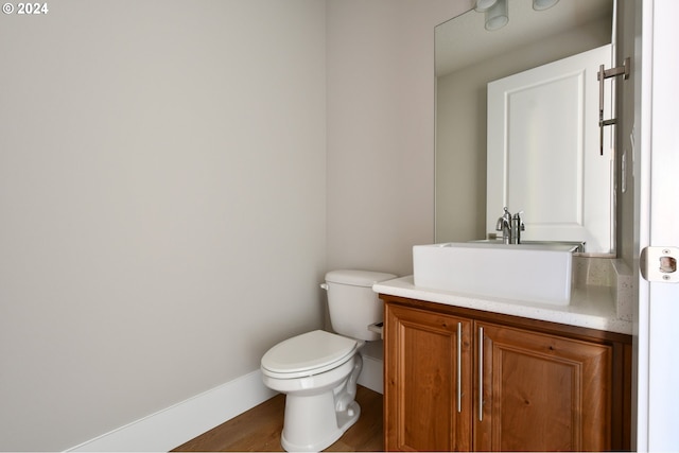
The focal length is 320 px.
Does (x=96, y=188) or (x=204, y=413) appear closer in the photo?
(x=96, y=188)

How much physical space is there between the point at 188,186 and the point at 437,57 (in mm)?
1448

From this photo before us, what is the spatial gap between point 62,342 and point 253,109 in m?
1.41

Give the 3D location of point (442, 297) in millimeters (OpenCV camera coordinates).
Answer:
(365, 251, 1139)

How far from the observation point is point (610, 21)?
1227mm

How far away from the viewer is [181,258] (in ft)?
5.24

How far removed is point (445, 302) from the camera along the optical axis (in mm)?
1136

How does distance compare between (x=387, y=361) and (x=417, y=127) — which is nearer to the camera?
(x=387, y=361)

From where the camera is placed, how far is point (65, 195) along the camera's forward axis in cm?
128

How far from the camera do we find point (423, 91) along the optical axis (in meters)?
1.77

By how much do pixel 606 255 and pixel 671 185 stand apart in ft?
2.27

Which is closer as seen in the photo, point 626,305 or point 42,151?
point 626,305

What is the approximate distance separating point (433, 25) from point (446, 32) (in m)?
0.10

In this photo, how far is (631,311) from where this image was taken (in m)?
0.82

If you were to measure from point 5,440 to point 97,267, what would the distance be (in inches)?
26.0

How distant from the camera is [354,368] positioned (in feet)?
5.71

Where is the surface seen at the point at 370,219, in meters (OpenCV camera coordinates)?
(0.20, -0.05, 2.03)

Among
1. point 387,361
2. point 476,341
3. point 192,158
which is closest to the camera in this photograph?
point 476,341

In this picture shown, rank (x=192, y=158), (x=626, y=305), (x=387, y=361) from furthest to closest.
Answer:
(x=192, y=158)
(x=387, y=361)
(x=626, y=305)

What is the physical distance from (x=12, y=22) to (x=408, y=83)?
1714 mm

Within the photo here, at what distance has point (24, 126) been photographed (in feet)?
3.92

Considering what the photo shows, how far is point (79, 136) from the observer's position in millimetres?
1302

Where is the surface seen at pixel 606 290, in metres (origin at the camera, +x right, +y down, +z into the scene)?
(0.99, 0.24, 1.20)
